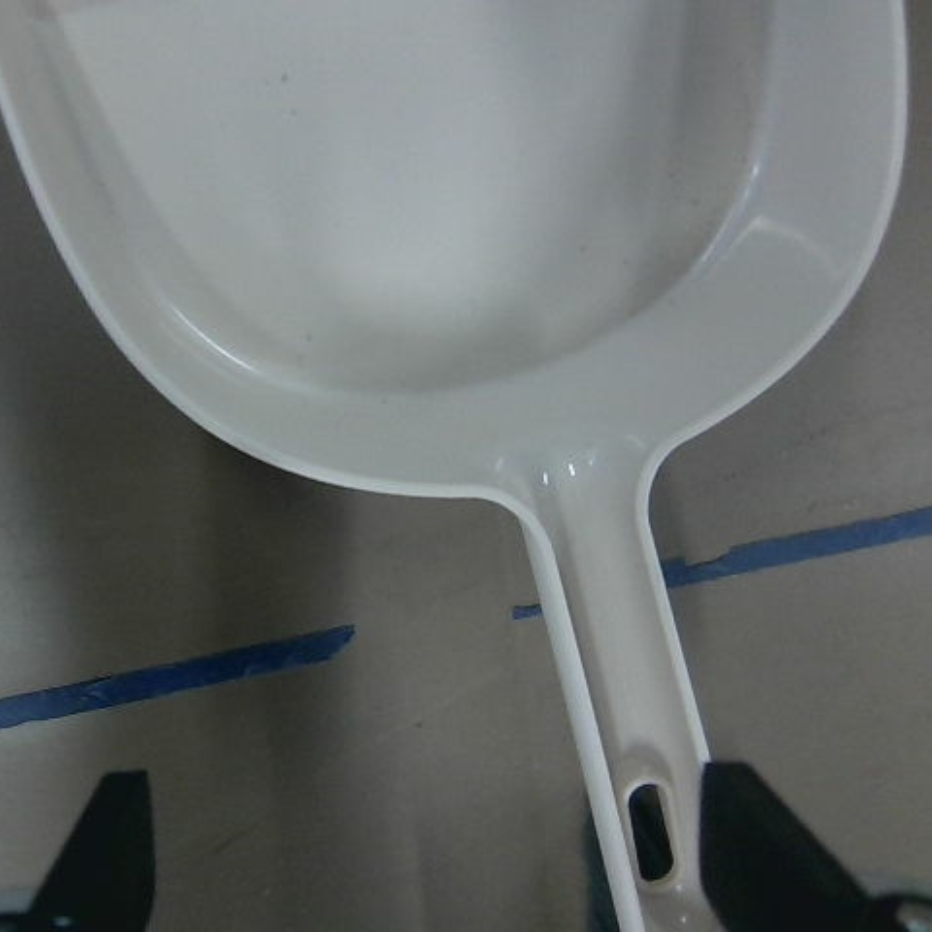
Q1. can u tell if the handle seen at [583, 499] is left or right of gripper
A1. Right, judging by the image.

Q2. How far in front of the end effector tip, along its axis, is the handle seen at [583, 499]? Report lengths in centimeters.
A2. 7.0 centimeters ahead.

